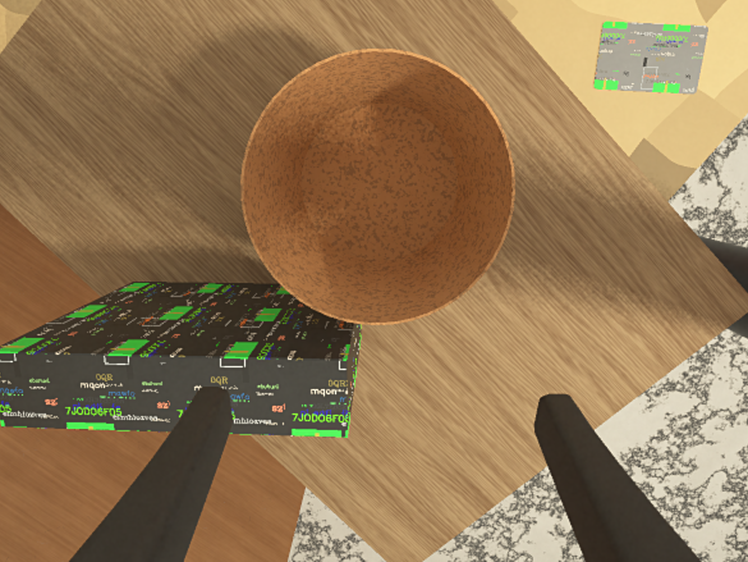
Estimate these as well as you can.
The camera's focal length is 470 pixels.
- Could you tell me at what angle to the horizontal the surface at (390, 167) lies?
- 0°.
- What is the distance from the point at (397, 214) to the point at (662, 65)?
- 10.1 inches.
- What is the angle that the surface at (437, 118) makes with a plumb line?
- 11°.
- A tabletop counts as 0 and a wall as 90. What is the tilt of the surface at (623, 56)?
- 0°.
